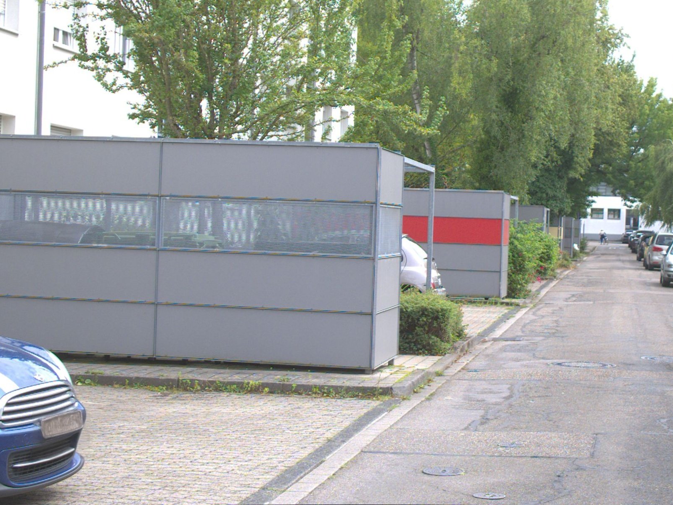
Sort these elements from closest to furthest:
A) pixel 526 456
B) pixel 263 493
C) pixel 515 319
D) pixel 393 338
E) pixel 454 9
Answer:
pixel 263 493, pixel 526 456, pixel 393 338, pixel 515 319, pixel 454 9

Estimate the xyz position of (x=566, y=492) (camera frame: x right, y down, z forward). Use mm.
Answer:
(1346, 1393, 8440)

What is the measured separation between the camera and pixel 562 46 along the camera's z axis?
4347cm

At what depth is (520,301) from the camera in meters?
29.5

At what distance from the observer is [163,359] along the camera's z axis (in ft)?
50.0

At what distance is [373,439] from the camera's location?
10518mm

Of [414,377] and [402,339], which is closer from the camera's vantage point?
[414,377]

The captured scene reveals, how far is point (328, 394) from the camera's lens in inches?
520

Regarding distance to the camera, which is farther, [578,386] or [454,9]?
[454,9]

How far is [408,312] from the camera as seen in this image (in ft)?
57.3

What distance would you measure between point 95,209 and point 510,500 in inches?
300

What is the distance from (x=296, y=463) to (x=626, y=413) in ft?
12.5

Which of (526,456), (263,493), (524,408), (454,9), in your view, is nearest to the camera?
(263,493)

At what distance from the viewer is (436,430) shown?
11217mm

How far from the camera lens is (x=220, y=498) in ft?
26.6

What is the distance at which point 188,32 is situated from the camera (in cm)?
1943

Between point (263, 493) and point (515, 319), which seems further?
point (515, 319)

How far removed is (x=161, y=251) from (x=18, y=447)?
24.7 feet

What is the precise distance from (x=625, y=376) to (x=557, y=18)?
29.3 meters

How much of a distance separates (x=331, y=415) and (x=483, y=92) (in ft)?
121

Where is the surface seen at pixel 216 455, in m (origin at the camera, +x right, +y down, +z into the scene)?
(-0.81, 1.36, 9.68)

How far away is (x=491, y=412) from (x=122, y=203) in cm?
462

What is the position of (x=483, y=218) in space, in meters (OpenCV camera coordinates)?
(3.08, -0.71, 30.09)
